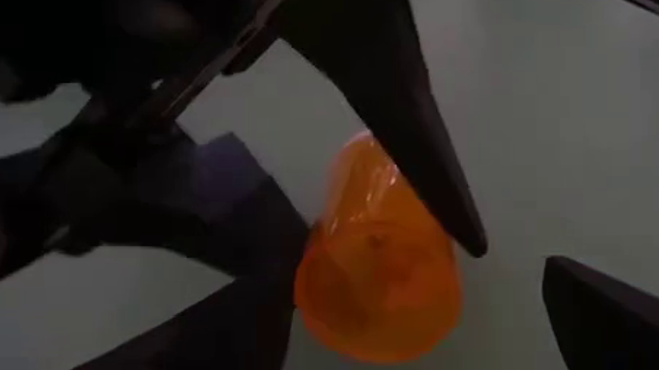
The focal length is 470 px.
**Question:** Work out whether the spot at pixel 487,5 or the spot at pixel 414,226 is the more distant one.
**Answer:** the spot at pixel 487,5

**Question:** Of the spot at pixel 538,356 and the spot at pixel 346,111, which sits deeper in the scene?
**Answer:** the spot at pixel 346,111

**Question:** how far away is the spot at pixel 266,249 from the camera in this shot
**Answer:** 0.142 m

**Question:** Can you tell if the spot at pixel 373,302 is more than 0.06 m away from the camera? (yes/no)
**Answer:** yes

**Question:** what is distance of the spot at pixel 196,209 to the camera
**Answer:** 0.136 m

**Question:** What's the straight distance from the spot at pixel 487,5 over to the spot at pixel 196,209?
**Answer:** 0.234 m

